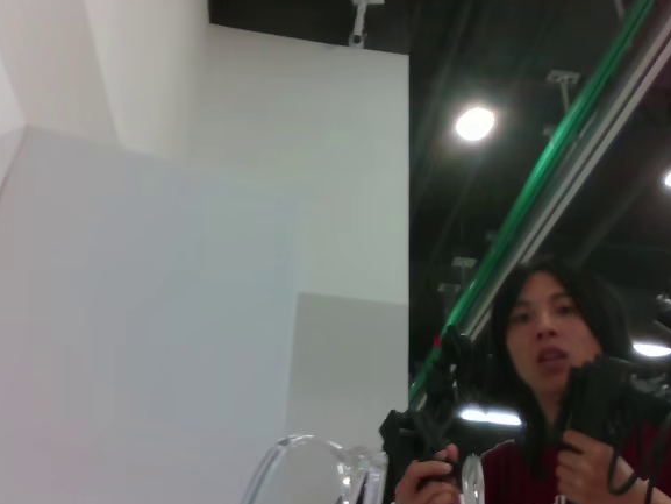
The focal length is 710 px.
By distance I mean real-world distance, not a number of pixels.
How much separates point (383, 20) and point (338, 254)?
3.514ft

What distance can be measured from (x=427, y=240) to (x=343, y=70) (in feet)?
8.803

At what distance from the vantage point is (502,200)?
15.753 ft

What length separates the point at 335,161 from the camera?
8.246 feet

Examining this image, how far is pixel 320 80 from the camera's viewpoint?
2716 mm

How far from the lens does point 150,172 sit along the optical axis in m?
1.014

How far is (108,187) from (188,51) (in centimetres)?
155.9

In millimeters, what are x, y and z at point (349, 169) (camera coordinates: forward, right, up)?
(2509, 49, 293)

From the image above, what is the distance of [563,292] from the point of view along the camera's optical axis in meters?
1.120

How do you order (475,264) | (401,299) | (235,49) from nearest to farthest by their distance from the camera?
(401,299), (235,49), (475,264)

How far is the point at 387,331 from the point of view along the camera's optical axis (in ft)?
7.171

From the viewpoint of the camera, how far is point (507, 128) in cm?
429.2

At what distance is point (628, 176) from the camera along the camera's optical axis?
168.72 inches

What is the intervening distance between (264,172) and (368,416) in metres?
0.900

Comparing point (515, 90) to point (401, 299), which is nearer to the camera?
point (401, 299)

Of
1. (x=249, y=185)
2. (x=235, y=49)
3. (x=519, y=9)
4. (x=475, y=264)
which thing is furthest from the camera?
(x=475, y=264)

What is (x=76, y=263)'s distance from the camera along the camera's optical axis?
900mm

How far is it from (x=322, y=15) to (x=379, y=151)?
64.7cm

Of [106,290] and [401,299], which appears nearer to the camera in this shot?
[106,290]

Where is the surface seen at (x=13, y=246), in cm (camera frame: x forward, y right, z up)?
(88.7, -39.8, 0.7)

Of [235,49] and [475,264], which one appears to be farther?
[475,264]

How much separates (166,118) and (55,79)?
0.988m

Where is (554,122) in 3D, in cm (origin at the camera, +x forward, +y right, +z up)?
(419.5, 129.0, 76.3)
